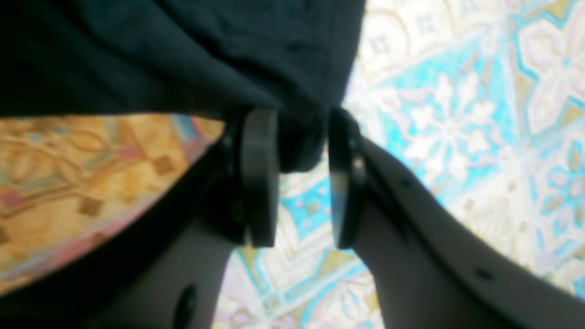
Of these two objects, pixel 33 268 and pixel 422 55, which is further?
pixel 422 55

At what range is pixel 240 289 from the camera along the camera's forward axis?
0.166 m

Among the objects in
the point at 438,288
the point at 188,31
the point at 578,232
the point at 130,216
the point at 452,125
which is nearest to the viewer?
the point at 438,288

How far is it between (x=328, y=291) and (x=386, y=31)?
139mm

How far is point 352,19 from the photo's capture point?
0.138 metres

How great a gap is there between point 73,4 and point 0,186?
7.5cm

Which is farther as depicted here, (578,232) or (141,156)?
(578,232)

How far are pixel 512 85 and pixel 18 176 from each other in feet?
0.805

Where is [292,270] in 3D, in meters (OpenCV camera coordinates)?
(0.000, 0.055, 0.173)

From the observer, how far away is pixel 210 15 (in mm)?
121

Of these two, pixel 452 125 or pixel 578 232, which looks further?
pixel 578 232

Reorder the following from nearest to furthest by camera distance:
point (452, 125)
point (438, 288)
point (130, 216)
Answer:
point (438, 288) → point (130, 216) → point (452, 125)

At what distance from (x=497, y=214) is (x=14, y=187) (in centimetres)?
25.1

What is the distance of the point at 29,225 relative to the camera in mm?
132

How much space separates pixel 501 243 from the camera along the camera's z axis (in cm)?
21.3

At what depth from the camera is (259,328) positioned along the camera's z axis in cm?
17.5

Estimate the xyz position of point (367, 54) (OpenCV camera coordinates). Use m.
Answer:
(0.037, -0.054, 0.157)

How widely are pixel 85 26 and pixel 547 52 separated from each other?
0.770 ft

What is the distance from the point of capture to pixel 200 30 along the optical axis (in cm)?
12.1

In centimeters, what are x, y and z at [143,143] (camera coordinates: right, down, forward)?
(-6.2, -0.9, 13.7)

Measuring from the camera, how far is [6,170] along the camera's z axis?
12.5 centimetres

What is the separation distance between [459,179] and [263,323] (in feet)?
0.447

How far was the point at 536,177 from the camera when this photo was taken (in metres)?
0.209
